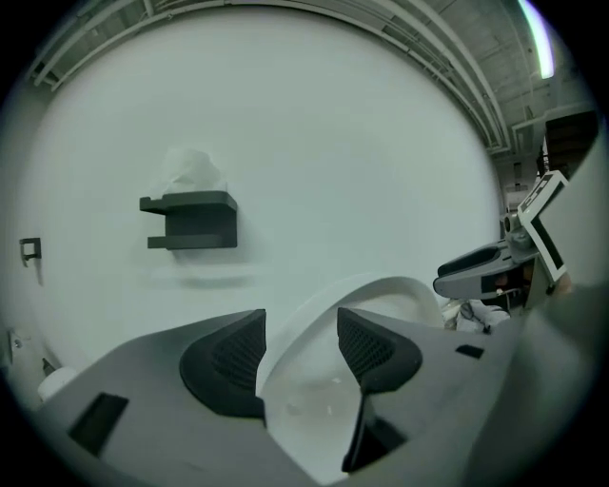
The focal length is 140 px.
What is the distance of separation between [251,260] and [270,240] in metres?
0.06

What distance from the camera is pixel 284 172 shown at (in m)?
0.31

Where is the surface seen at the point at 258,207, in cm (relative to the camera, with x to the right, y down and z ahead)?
(-9.6, -7.2, 30.1)

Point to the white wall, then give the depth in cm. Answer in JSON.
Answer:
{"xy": [333, 143], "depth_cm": 33.8}

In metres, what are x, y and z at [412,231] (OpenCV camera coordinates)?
(0.378, -0.032, 0.422)

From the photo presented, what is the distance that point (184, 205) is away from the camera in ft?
0.62

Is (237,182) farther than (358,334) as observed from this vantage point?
Yes

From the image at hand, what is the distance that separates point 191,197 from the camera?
0.19 meters

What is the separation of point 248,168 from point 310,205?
0.17m

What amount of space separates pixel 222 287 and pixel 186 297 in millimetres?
94

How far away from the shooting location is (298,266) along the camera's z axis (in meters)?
0.33

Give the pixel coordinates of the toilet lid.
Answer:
[313, 404]

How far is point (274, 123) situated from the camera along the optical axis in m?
0.30

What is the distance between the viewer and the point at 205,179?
229 millimetres

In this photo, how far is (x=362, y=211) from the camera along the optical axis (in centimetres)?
36.5

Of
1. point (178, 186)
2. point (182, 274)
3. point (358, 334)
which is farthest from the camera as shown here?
point (182, 274)

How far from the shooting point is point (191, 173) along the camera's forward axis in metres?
0.20

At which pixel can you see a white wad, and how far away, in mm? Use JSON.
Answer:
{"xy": [195, 169], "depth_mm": 206}

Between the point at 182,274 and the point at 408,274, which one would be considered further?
the point at 408,274
